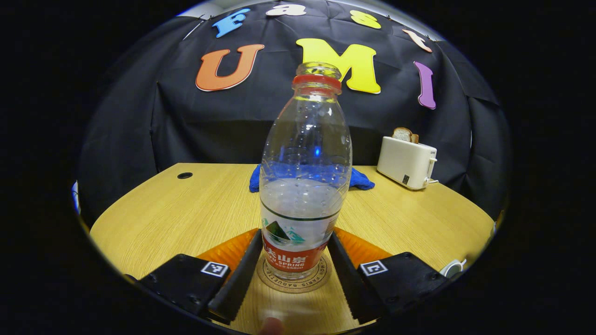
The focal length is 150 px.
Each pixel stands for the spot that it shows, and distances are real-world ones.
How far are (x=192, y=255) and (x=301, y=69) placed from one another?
9.82 inches

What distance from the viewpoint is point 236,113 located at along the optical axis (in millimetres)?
470

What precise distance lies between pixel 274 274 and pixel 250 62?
2.262 ft

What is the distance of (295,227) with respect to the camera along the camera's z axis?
0.09m

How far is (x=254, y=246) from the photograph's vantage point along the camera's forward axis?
0.11 m

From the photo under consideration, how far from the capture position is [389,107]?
1.542ft

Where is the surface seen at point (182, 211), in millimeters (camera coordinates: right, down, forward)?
(-216, 86, 210)

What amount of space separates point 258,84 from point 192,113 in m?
0.29

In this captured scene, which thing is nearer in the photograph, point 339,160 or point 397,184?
point 339,160

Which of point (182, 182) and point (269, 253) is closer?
point (269, 253)

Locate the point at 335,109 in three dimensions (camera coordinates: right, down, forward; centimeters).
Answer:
(2.4, -4.3, 8.2)

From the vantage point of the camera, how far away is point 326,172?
0.08 m

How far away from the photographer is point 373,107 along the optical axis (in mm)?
473

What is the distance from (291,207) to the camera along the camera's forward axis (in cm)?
8.4

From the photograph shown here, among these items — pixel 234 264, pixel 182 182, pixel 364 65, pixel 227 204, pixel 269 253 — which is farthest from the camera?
pixel 364 65

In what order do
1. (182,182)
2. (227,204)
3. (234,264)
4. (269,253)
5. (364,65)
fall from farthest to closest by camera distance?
(364,65) → (182,182) → (227,204) → (269,253) → (234,264)

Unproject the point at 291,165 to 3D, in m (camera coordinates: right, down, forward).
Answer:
(-0.003, -0.003, 0.081)

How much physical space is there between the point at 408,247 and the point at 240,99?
2.123 ft

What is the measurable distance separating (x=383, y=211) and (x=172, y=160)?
0.81 meters

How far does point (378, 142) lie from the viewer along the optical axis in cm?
52.7

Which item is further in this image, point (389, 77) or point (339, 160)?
point (389, 77)

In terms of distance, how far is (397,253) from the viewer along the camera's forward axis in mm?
149
